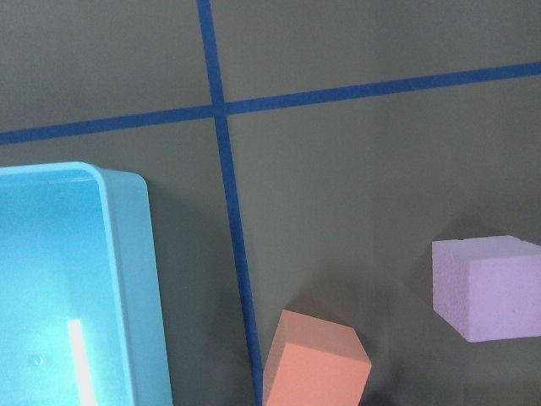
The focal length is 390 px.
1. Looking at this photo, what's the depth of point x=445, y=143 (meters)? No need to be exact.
Approximately 0.31 m.
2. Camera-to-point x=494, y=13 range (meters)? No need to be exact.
Somewhere near 0.30 m.
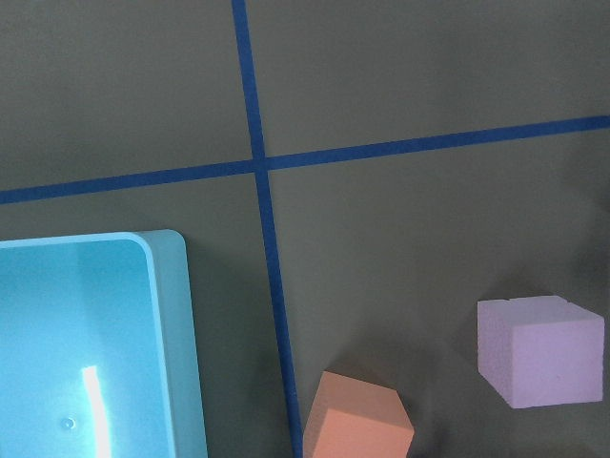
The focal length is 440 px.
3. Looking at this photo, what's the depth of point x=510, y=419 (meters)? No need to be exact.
Approximately 0.36 m.
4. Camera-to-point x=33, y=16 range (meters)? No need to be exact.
Somewhere near 0.33 m.
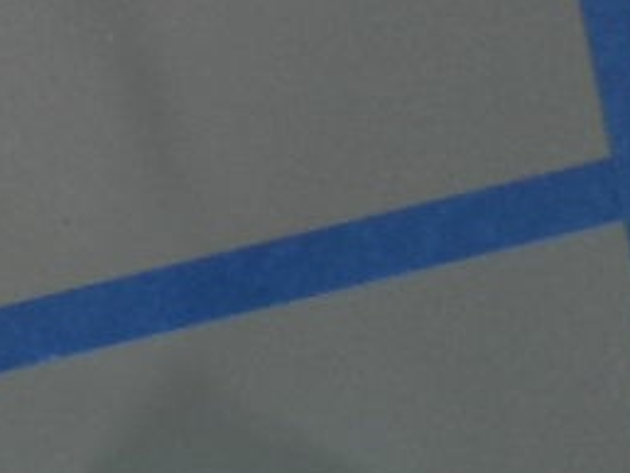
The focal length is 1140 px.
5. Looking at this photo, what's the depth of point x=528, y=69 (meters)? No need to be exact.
Approximately 0.18 m.
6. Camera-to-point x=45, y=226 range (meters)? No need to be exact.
Somewhere near 0.17 m.
